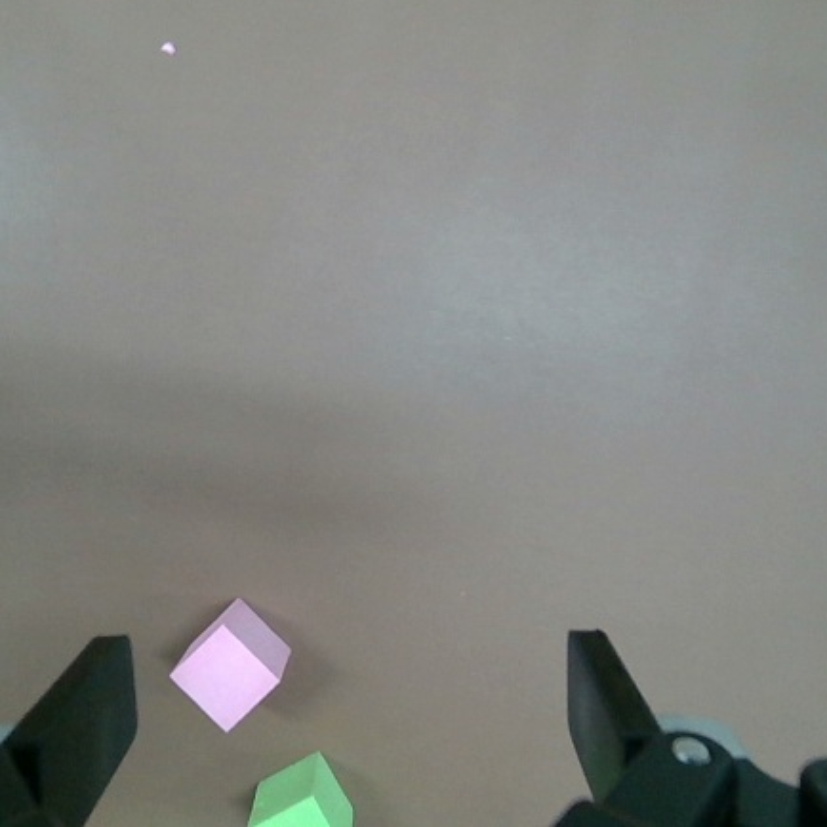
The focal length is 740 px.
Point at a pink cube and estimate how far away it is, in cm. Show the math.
Location: (233, 664)
Endpoints: (197, 701), (270, 629)
Apparent span = sqrt((270 - 197)^2 + (701 - 629)^2) = 103 px
Physical span: about 7.6 cm
Distance from the camera = focal length * physical span / apparent span = 740 * 7.6 / 103 = 54.6 cm
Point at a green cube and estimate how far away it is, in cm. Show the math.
Location: (302, 797)
Endpoints: (258, 789), (342, 789)
Apparent span = 342 - 258 = 84 px
Physical span: about 7.0 cm
Distance from the camera = focal length * physical span / apparent span = 740 * 7.0 / 84 = 61.7 cm
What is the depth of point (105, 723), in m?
0.128
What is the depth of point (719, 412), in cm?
60.1
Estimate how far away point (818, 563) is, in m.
0.607
